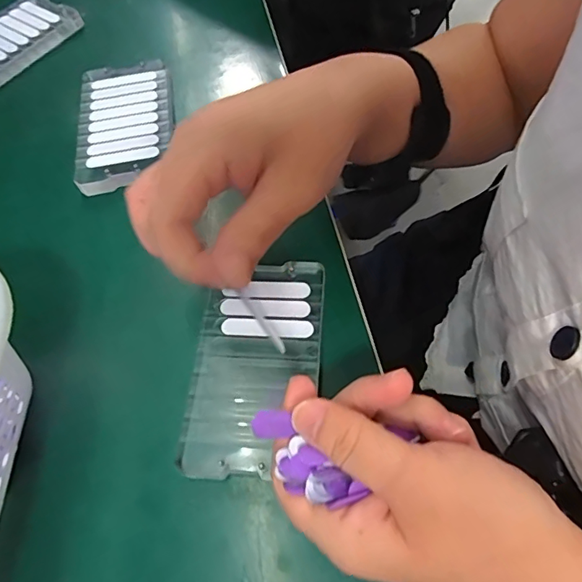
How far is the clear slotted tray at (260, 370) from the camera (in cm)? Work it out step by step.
Opposite edges: (287, 261), (247, 475)
Physical size: about 11.9 cm
Apparent size = sqrt((287 - 247)^2 + (475 - 261)^2) = 218 px
Focal length: about 470 px
Depth = focal length * physical size / apparent size = 470 * 11.9 / 218 = 25.7 cm
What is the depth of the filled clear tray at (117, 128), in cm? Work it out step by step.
Opposite edges: (109, 67), (109, 193)
Physical size: about 9.4 cm
Apparent size = 193 - 67 = 126 px
Depth = focal length * physical size / apparent size = 470 * 9.4 / 126 = 35.1 cm
